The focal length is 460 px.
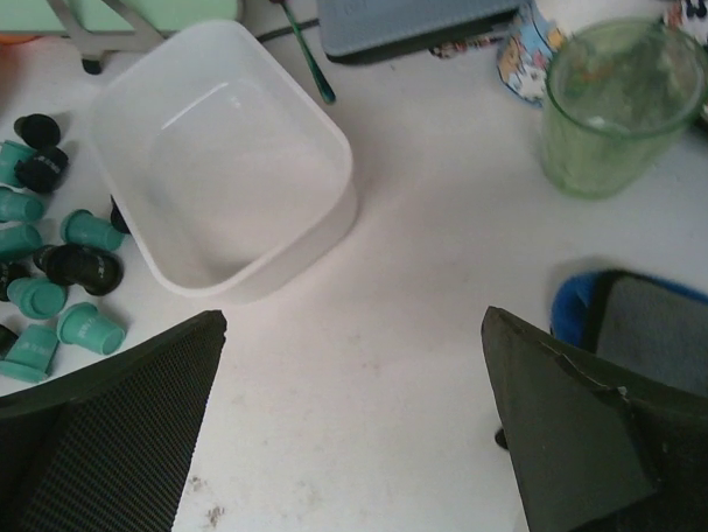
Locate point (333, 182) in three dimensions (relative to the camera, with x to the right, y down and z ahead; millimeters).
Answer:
(-17, -68, 374)

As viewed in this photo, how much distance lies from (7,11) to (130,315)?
0.37 metres

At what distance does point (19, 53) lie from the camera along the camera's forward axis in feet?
1.82

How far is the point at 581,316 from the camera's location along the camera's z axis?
10.18 inches

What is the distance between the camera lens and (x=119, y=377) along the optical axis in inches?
3.50

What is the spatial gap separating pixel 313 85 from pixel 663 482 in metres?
0.42

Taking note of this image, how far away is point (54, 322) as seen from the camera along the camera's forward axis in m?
0.39

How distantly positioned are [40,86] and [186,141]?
23.9 centimetres

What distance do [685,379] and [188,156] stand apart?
16.04 inches

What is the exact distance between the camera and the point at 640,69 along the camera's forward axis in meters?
0.28

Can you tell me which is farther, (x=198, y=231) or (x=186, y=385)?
(x=198, y=231)

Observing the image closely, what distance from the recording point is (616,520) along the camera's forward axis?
76 mm

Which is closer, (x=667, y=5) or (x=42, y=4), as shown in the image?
(x=667, y=5)

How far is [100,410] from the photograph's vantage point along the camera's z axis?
7.8 centimetres

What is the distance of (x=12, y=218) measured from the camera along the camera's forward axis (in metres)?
0.43

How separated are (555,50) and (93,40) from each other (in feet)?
1.44

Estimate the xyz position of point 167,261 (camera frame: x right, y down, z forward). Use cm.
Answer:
(-13.5, -0.3, 33.0)

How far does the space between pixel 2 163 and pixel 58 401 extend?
0.49 m

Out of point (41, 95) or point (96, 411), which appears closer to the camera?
point (96, 411)

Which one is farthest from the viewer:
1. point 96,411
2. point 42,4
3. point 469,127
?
point 42,4

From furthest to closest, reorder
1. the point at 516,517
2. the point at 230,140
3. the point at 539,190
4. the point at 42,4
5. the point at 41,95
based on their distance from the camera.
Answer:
the point at 41,95, the point at 42,4, the point at 230,140, the point at 539,190, the point at 516,517

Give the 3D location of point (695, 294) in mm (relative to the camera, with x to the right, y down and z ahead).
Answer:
(210, 18, 279)

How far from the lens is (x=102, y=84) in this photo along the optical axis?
50.0cm
